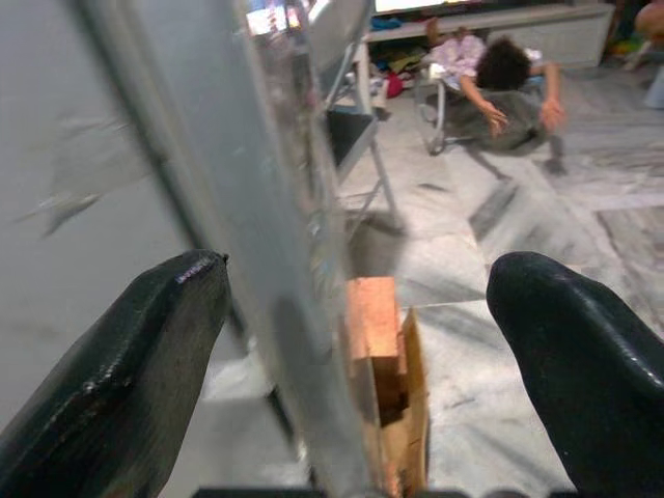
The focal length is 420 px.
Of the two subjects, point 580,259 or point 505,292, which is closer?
point 505,292

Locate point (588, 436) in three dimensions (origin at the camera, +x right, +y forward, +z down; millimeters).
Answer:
(42, 69, 31)

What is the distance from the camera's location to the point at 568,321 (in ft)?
0.238

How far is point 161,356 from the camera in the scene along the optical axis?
0.068m

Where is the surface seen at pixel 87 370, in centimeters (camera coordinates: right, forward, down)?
(-3.5, 6.0, 1.7)

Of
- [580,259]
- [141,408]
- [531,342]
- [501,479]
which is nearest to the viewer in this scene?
[141,408]

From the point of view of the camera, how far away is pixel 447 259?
115.4cm

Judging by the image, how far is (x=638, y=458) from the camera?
0.202 feet

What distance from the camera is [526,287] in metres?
0.082

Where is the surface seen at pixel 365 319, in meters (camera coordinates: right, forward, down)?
(0.060, 0.828, 0.134)

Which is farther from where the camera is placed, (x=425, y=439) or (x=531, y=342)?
(x=425, y=439)

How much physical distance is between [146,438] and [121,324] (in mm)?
18

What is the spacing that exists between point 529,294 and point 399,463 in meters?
0.800

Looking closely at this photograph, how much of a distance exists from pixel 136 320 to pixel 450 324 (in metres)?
0.996

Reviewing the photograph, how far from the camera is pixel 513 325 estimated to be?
9.4cm

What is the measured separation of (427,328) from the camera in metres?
1.001

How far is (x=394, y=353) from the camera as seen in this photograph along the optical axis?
76.8 cm

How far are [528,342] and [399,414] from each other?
824 millimetres

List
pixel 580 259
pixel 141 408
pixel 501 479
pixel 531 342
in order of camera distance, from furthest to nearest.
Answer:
pixel 580 259 → pixel 501 479 → pixel 531 342 → pixel 141 408

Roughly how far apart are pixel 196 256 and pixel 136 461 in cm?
3.9

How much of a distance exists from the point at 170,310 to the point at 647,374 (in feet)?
0.242

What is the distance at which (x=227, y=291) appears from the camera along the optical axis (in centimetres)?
10.5
